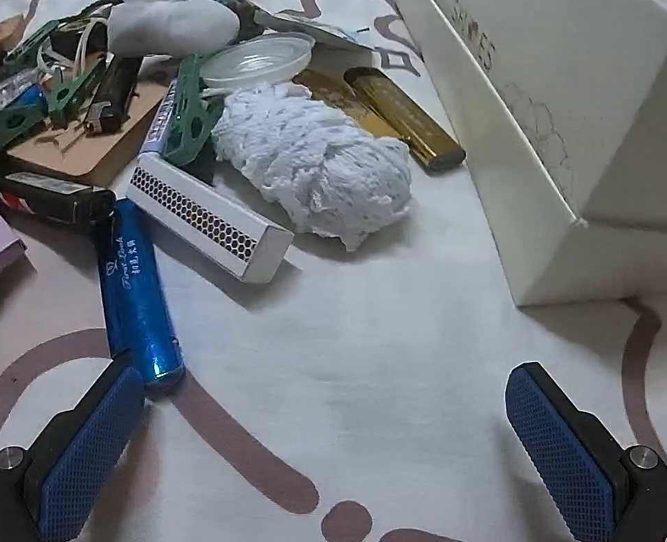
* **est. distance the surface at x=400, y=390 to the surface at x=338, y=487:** 3.6 cm
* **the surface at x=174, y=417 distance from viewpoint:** 11.4 cm
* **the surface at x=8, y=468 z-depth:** 5.9 cm
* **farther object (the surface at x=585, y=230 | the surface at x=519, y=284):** The surface at x=519, y=284
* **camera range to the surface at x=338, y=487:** 10.8 cm
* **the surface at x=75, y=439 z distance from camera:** 7.3 cm
